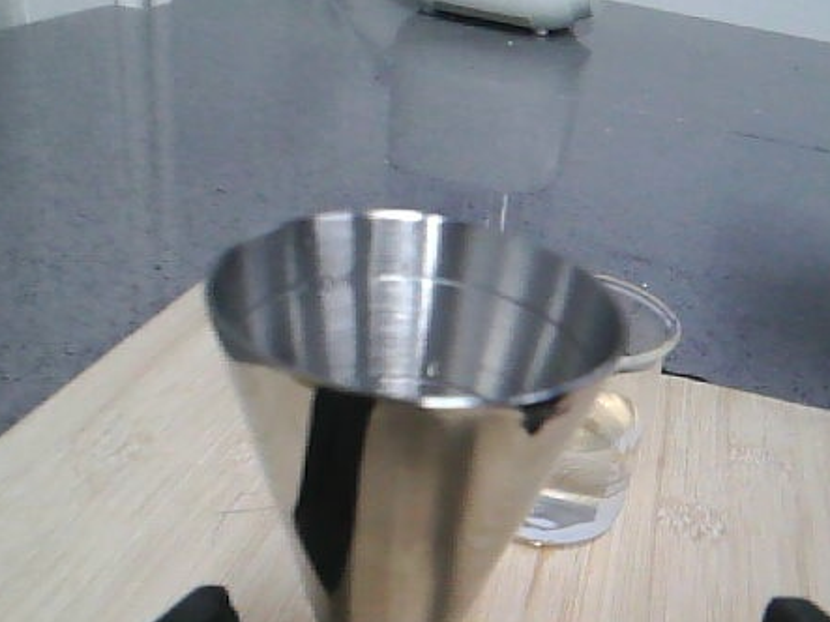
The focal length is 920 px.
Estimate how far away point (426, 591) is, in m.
0.11
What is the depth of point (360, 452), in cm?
9.4
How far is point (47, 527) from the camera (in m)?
0.22
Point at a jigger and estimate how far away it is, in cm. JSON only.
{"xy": [418, 356], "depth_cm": 12.6}
